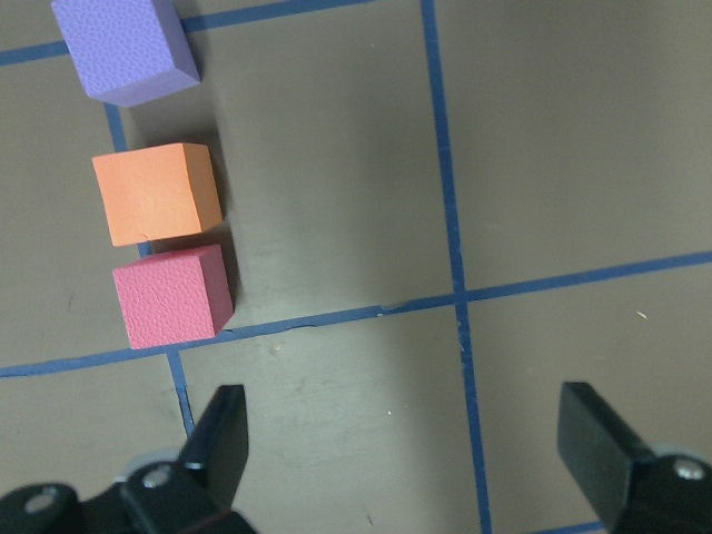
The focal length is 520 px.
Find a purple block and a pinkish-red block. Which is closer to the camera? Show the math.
Purple block: at (131, 58), depth ≈ 32.0 cm
Pinkish-red block: at (174, 294), depth ≈ 35.7 cm
Comparison: 32.0 < 35.7
Answer: purple block
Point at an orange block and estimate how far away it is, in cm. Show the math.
Location: (159, 194)
Opposite edges: (103, 201), (214, 183)
Size in pixels = √((214 - 103)² + (201 - 183)²) = 112 px
Physical size ≈ 7.6 cm
Depth = focal length × physical size / size in pixels = 520 × 7.6 / 112 = 35.3 cm
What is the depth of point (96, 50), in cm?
31.7
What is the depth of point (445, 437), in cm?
45.0
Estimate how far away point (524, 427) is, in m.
0.450
